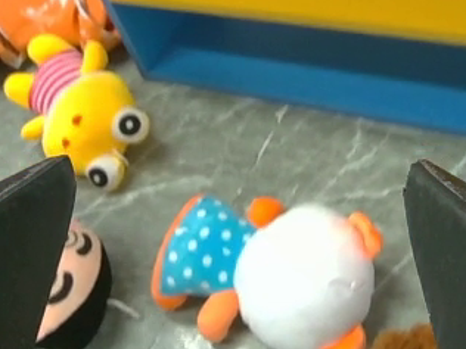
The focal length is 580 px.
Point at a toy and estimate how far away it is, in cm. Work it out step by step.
Location: (295, 274)
Opposite edges: (156, 258), (371, 297)
Span in pixels = √((371 - 156)² + (297 - 258)²) = 219 px
Real span ≈ 17.9 cm
Distance from the camera = focal length · real span / span in pixels = 580 · 17.9 / 219 = 47.4 cm
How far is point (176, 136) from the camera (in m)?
0.666
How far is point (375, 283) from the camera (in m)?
0.507
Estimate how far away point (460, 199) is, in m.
0.111
